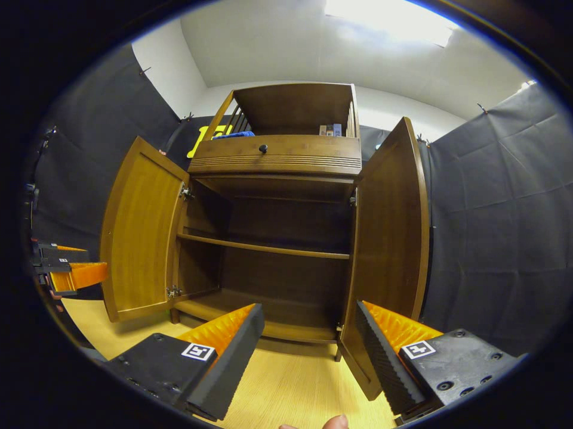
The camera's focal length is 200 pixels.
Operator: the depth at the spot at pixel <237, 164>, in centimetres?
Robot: roughly 56.3 centimetres
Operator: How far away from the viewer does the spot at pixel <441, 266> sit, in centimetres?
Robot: roughly 81.2 centimetres
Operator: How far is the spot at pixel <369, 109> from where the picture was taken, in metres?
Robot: roughly 1.717 metres
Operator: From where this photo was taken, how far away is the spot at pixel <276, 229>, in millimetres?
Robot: roughly 857 millimetres
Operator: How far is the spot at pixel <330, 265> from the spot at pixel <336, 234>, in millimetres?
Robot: roughly 160 millimetres
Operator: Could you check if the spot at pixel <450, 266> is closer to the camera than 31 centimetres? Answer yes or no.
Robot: no
